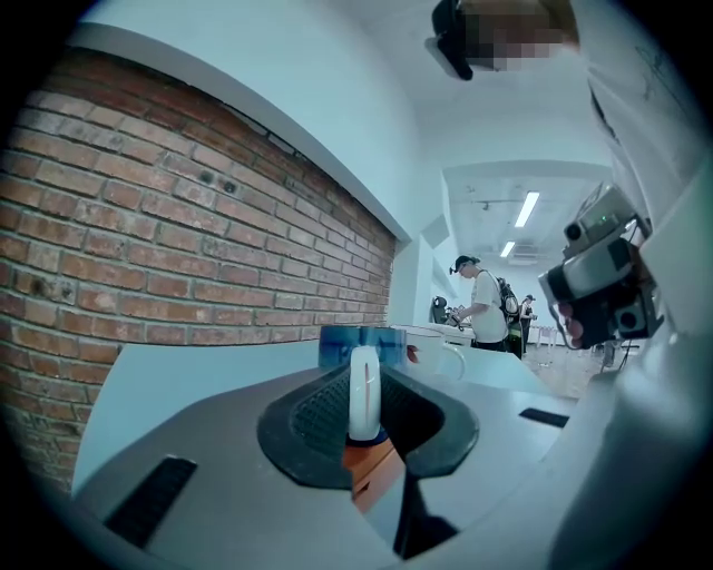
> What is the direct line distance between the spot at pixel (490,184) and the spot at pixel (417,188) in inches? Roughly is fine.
80 inches.
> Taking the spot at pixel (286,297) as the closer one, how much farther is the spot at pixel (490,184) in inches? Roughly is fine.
60 inches.
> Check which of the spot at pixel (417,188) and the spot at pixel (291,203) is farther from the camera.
The spot at pixel (417,188).
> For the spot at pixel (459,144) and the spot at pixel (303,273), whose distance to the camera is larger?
The spot at pixel (459,144).
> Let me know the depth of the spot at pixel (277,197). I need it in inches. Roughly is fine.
19 inches.
